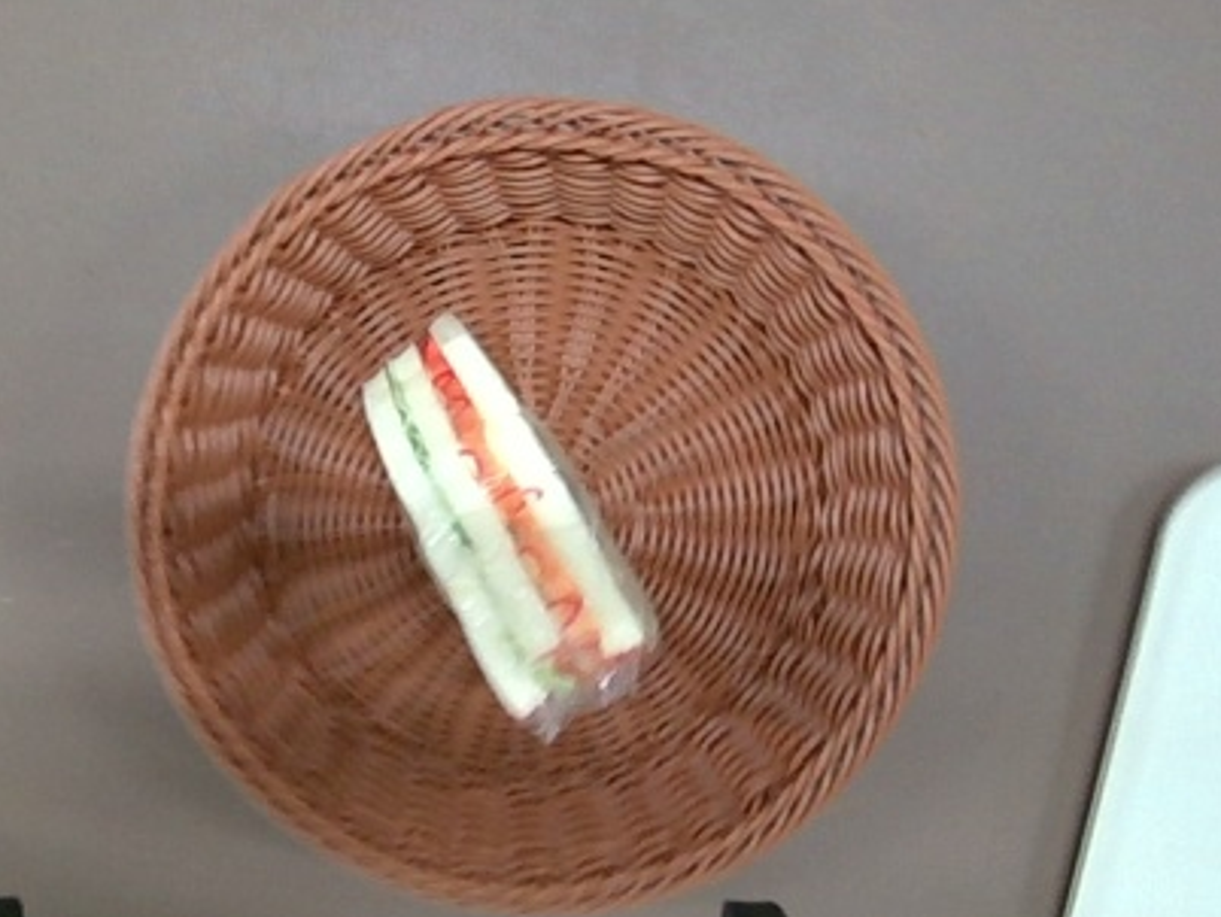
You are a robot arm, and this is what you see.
| the sandwich seen at <502, 526> observed depth | 37.0 cm |
| the sandwich seen at <502, 526> span across | 5.2 cm |
| depth of the round reddish-brown basket seen at <797, 344> | 43.5 cm |
